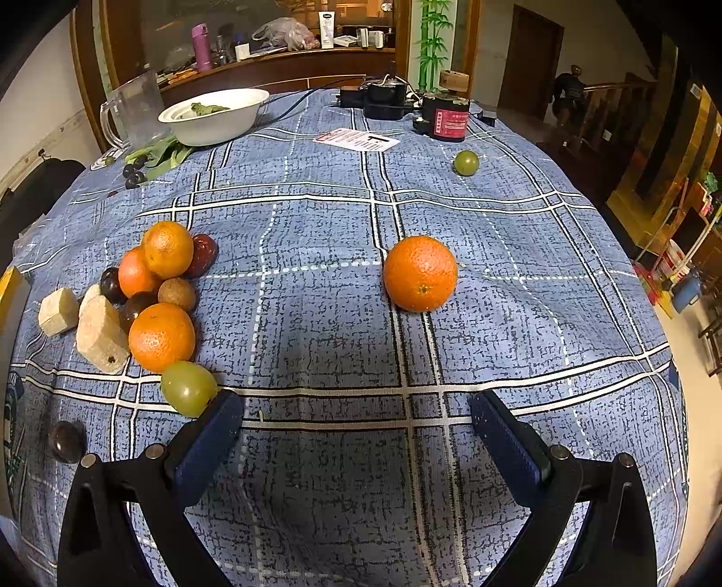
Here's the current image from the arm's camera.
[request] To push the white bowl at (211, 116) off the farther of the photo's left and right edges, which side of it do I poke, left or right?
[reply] left
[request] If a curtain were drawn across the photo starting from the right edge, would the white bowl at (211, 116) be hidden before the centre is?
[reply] no
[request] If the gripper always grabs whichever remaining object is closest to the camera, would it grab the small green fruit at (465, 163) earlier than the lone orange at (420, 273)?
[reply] no
